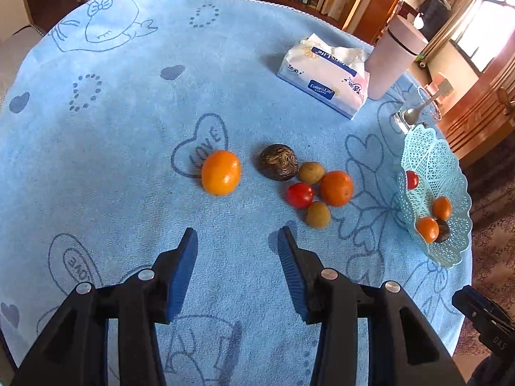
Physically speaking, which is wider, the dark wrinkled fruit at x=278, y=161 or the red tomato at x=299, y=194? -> The dark wrinkled fruit.
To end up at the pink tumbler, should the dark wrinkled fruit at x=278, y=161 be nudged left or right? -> Right.
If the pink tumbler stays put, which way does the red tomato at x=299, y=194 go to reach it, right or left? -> Right.
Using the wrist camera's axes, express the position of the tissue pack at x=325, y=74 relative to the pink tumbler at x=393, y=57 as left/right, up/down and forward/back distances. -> Left by 12.1 cm, down by 4.6 cm, forward by 1.9 cm.
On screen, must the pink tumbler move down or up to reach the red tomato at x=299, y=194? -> Down.
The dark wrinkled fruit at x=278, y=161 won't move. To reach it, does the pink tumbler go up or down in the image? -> Down.
